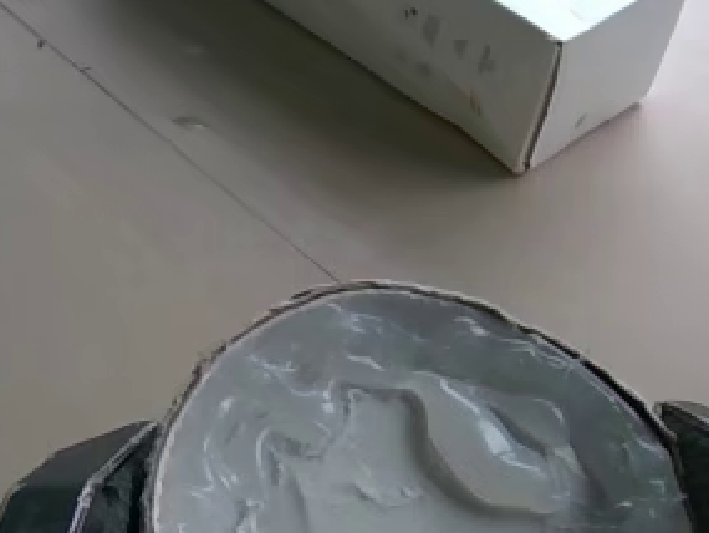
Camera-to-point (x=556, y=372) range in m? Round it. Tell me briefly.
Approximately 0.11 meters.
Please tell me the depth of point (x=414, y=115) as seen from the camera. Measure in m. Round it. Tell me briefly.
I'd estimate 0.41 meters.
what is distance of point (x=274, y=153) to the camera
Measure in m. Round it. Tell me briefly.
0.38 meters.
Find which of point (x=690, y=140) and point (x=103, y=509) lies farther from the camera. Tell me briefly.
Point (x=690, y=140).
